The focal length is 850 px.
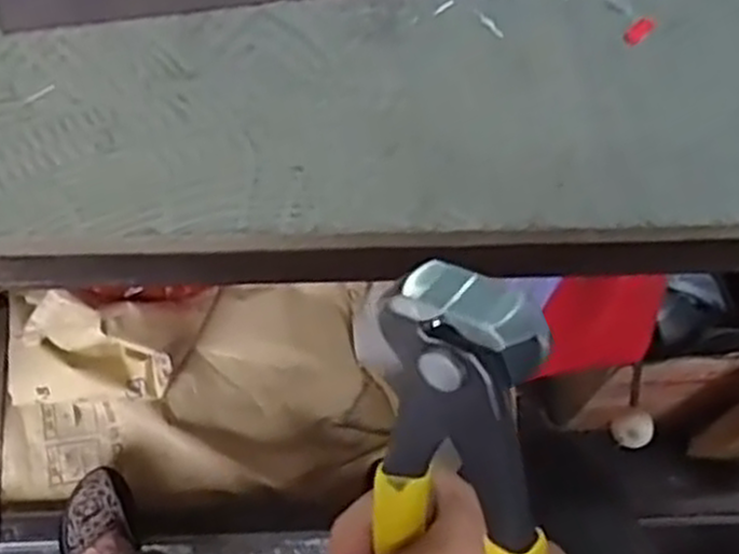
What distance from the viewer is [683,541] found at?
1.150 metres

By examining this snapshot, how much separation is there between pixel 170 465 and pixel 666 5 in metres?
0.768

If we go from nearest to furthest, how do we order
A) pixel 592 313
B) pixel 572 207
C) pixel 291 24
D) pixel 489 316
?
pixel 489 316 < pixel 572 207 < pixel 291 24 < pixel 592 313

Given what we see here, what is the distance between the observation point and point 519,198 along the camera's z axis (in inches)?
16.57

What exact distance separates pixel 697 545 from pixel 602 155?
34.45 inches

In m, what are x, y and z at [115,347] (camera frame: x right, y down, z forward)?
(-0.317, 0.089, 1.018)

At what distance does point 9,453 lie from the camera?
0.991 metres

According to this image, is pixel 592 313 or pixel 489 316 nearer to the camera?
pixel 489 316

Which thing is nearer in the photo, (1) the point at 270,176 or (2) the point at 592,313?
(1) the point at 270,176

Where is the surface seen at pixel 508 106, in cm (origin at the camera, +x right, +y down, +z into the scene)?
(7.0, -8.7, 45.6)

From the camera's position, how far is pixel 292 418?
3.645 feet

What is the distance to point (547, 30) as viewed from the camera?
494mm

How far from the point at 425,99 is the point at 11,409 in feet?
2.605

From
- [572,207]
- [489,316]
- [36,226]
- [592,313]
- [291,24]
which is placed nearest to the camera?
[489,316]

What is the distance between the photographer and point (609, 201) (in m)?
0.432

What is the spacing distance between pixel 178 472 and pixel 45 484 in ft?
0.535

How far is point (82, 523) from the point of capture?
2.965 ft

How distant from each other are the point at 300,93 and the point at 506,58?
0.117 m

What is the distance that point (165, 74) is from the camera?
437 mm

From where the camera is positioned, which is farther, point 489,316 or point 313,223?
point 313,223

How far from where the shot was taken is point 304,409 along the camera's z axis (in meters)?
1.123

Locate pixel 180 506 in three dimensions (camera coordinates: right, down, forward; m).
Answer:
(-0.240, 0.290, 1.032)

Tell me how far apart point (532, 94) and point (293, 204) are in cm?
14.8
